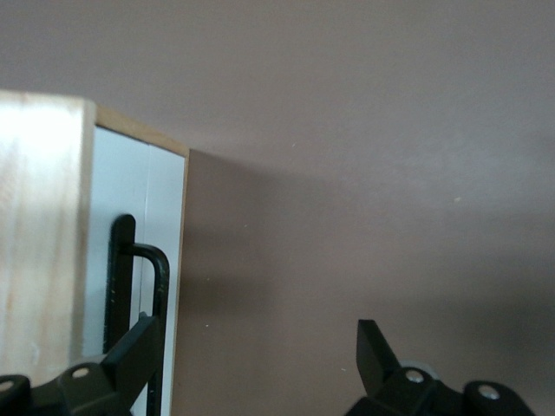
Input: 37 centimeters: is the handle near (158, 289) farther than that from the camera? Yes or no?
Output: no
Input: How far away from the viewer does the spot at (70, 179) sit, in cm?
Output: It's 17.7 centimeters away.
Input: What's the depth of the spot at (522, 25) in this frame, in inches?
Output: Around 14.8 inches.
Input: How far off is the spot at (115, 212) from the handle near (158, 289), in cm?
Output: ~5.9 centimeters
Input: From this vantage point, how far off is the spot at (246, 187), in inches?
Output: Depth: 15.3 inches.
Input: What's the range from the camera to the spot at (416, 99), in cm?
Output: The camera is 38.1 centimeters from the spot at (416, 99).
